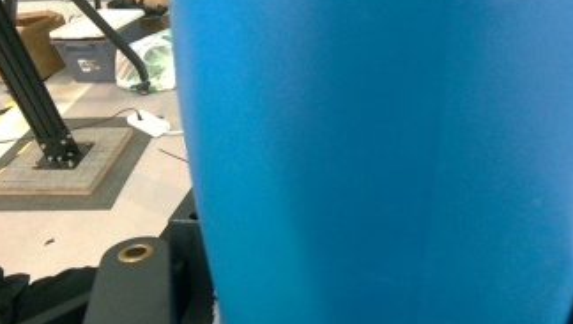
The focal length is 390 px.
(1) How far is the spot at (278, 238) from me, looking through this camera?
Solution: 0.06 m
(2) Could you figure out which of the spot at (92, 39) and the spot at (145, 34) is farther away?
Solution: the spot at (145, 34)
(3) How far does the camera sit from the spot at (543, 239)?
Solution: 0.05 m
